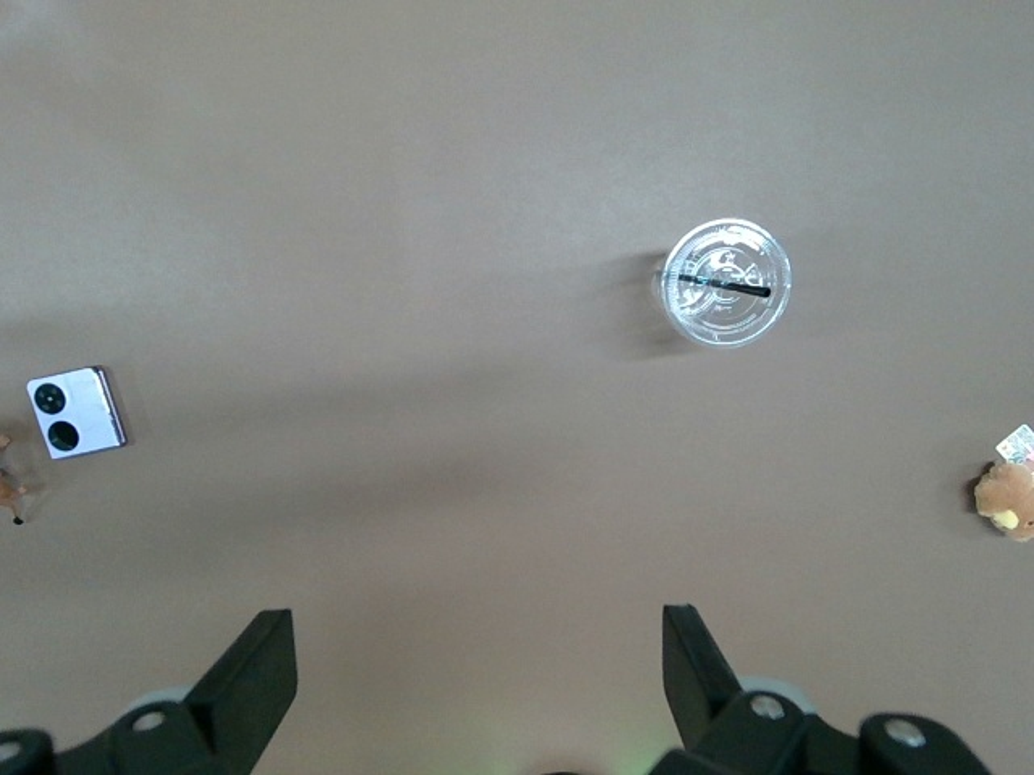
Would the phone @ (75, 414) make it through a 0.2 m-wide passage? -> Yes
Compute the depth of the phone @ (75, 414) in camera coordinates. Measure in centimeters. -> 62.7 cm
